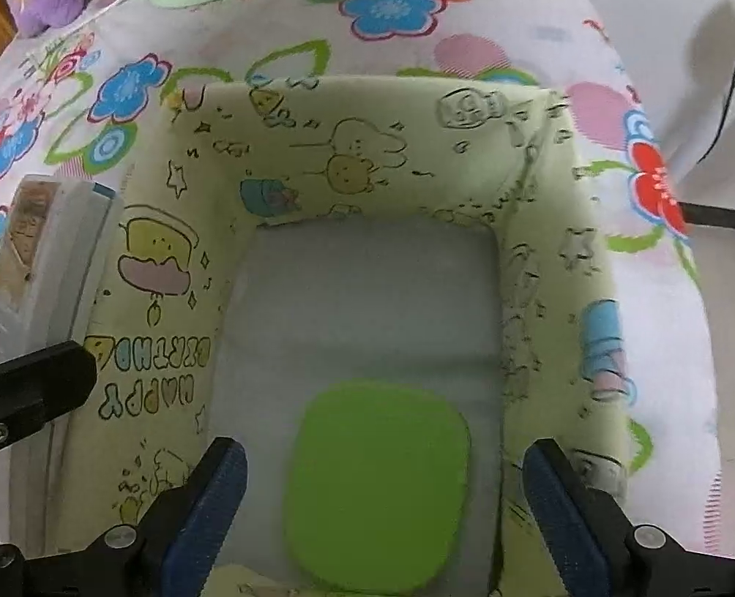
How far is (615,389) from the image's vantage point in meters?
0.100

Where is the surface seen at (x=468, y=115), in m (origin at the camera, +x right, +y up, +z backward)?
(0.036, 0.066, -0.150)

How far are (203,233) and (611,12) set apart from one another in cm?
64.2

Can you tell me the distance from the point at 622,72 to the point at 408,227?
0.745ft

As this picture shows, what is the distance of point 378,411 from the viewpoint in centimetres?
18.1

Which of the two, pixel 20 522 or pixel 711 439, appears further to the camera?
pixel 711 439

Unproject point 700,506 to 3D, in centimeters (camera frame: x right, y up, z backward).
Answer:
(16.9, -10.3, -16.4)

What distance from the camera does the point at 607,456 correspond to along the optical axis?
95 mm

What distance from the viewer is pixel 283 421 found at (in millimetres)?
193

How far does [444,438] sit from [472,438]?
0.65 inches

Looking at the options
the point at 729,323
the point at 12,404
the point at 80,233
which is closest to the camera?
the point at 12,404

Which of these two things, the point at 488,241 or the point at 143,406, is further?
the point at 488,241

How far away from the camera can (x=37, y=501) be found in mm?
94

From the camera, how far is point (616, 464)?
93 millimetres

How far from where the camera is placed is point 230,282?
207mm

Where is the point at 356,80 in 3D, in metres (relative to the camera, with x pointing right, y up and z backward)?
(-0.004, 0.077, -0.146)

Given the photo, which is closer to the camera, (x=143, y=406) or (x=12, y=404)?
(x=12, y=404)

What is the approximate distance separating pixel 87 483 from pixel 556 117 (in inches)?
7.57

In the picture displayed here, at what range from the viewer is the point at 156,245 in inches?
5.84

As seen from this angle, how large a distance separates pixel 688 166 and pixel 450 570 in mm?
680

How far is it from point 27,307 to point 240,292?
0.123 m

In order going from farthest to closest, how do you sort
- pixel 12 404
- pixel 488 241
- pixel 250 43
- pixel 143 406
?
pixel 250 43 → pixel 488 241 → pixel 143 406 → pixel 12 404

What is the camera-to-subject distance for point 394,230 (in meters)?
0.219
